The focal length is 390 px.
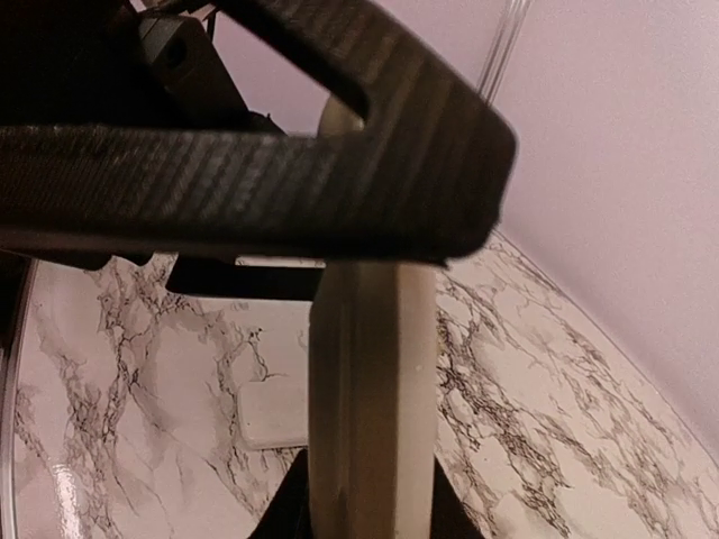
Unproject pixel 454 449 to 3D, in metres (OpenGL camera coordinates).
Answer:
(0.088, -0.155, -0.296)

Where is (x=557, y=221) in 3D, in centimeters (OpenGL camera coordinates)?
(36.2, 7.9, -61.1)

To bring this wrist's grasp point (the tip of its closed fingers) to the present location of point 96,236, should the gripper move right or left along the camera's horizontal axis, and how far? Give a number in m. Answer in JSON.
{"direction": "left", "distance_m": 0.027}

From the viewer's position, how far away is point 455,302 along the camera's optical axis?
46.6 cm

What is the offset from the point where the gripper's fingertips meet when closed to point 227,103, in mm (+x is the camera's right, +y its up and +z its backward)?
(-41, 102, -16)

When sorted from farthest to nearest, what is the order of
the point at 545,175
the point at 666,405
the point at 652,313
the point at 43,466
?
the point at 545,175 > the point at 652,313 > the point at 666,405 > the point at 43,466

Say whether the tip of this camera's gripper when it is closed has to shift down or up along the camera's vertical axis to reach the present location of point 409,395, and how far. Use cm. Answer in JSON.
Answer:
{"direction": "up", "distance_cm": 3.2}

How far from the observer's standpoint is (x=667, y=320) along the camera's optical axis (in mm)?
441

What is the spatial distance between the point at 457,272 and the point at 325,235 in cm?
51.5

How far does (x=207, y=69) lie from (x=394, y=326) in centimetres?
8.8

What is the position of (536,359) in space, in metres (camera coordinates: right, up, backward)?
(0.220, -0.110, -0.416)

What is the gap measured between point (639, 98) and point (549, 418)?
1.638ft

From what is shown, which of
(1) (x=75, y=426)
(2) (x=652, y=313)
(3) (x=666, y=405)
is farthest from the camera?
(2) (x=652, y=313)

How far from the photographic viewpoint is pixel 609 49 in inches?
18.84

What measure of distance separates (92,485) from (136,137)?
27.0cm

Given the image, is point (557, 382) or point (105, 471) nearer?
point (105, 471)

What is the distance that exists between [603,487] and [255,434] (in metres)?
0.333

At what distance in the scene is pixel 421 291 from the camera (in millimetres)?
57

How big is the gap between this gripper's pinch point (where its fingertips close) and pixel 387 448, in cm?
4.8

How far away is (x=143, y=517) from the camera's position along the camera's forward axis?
18.7 centimetres

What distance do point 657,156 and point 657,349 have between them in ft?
0.961

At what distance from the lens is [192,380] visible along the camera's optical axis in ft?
0.937

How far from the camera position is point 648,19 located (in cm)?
40.2

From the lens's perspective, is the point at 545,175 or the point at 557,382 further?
the point at 545,175

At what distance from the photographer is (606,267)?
53.5 centimetres

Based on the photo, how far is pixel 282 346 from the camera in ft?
1.119
